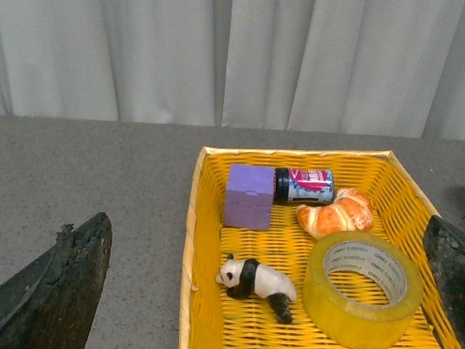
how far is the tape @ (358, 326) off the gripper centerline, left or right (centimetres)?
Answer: right 10.7 cm
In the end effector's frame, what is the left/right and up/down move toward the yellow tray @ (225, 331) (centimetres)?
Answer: left 1.4 cm, then down 26.0 cm
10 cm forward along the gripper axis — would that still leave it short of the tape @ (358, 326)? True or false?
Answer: true
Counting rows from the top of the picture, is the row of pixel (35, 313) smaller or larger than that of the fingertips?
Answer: larger
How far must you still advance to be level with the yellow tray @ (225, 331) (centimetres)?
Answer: 15.1 cm
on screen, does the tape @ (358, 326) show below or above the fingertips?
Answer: below
